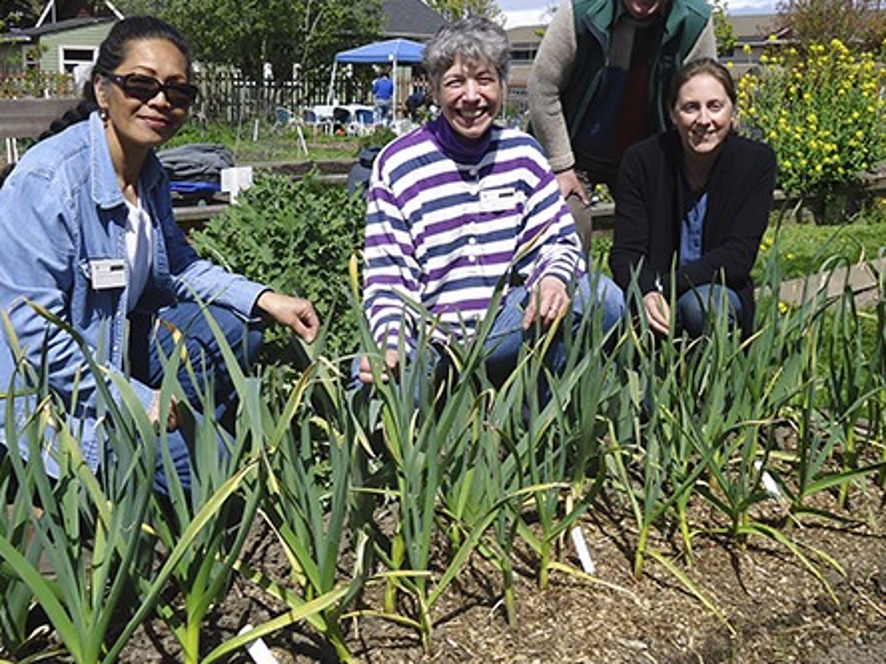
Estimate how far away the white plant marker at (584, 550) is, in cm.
241.6
